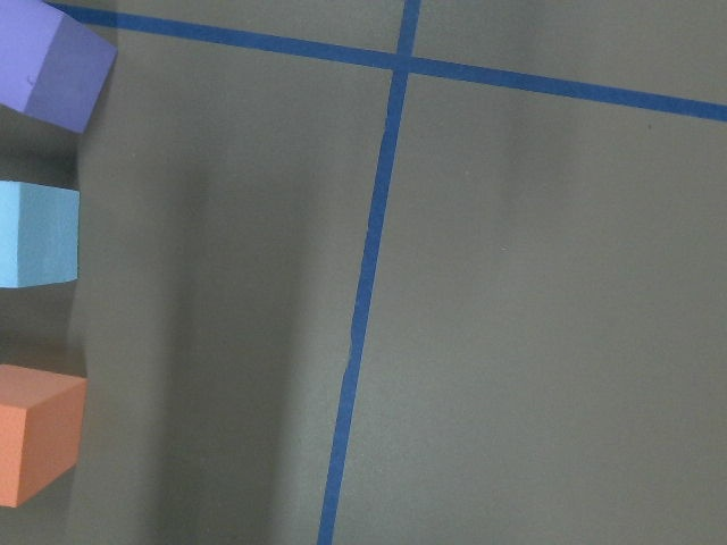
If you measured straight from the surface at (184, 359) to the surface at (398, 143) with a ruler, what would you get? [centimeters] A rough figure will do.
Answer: 20 centimeters.
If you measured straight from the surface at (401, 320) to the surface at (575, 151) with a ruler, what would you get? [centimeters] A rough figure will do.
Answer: 16 centimeters.
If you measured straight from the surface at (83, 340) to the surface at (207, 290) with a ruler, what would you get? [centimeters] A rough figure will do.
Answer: 9 centimeters.
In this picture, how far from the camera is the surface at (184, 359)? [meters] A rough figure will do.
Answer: 0.36 meters.
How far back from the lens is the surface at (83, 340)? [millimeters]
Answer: 359 millimeters.
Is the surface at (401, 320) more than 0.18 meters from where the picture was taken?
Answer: Yes.
